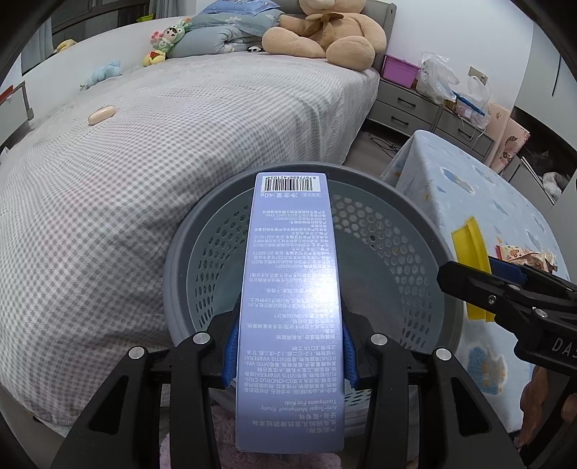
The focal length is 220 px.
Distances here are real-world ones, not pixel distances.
As the crow flies, pixel <223, 346> to pixel <429, 238> is 22 cm.
The 3D distance between pixel <323, 346> and pixel <477, 297> comes to 8 cm.
The camera is separated from pixel <419, 180> by 35 cm.
Between pixel <217, 266> and pixel <323, 346>, the greater distance from the camera belongs to pixel <217, 266>.
Looking through the camera, pixel <477, 297> is about 8 cm away.
Seen from the camera, pixel <429, 238> lies at a depth of 20 cm.
